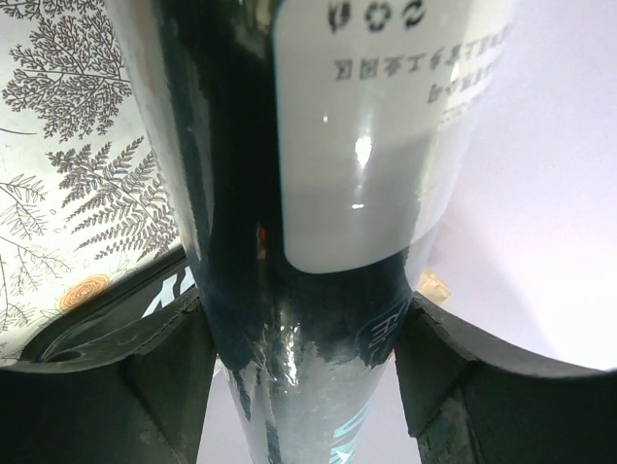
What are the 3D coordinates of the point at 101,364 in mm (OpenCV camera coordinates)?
(-35, 22, 63)

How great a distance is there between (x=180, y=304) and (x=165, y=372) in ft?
0.08

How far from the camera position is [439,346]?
8.7 centimetres

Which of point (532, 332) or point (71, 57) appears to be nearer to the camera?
point (71, 57)

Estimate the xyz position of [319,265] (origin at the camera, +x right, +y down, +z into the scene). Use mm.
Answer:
(2, 7, 78)

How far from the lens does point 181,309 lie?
0.10 metres

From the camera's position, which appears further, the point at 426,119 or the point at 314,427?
the point at 314,427

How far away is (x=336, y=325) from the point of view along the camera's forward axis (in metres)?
0.09

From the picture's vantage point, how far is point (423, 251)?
3.73 inches

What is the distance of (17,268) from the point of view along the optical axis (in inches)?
8.79

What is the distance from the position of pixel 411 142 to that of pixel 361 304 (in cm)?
4.1

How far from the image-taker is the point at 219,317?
10.0 centimetres

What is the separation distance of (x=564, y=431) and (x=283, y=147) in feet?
0.19

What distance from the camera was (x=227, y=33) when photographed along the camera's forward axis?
0.171 feet

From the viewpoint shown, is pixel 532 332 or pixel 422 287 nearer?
pixel 422 287

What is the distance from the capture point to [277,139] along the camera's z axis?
2.38 inches

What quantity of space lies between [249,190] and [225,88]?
0.02 meters

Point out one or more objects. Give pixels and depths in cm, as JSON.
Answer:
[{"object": "tube", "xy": [317, 290], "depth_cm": 8.3}]
